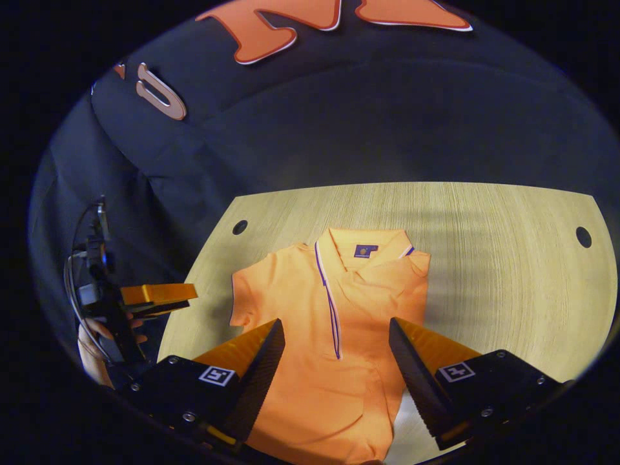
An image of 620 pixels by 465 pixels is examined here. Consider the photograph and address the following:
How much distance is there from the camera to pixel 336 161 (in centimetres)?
41.8

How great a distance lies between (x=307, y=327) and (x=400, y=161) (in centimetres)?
37.6

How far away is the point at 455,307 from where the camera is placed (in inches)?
8.50

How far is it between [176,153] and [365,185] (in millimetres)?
532

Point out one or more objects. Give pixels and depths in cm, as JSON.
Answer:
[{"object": "wooden table", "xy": [497, 271], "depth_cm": 20.9}]

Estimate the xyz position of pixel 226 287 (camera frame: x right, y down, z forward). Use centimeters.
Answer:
(-19.5, 14.1, 43.5)

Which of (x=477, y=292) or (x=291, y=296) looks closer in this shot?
(x=477, y=292)

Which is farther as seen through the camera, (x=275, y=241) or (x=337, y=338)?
(x=275, y=241)

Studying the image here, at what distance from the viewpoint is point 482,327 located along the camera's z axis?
0.175 metres

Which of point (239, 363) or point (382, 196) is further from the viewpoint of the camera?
point (382, 196)

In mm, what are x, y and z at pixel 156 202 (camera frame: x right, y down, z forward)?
(-598, -134, 635)

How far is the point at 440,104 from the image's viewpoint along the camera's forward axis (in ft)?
0.668

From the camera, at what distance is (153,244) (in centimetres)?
66.5

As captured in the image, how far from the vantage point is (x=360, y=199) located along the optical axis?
428 mm

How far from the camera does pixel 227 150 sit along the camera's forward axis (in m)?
0.450

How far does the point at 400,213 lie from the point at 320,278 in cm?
19.9

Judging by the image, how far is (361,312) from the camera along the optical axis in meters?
0.266

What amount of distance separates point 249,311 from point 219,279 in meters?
0.154
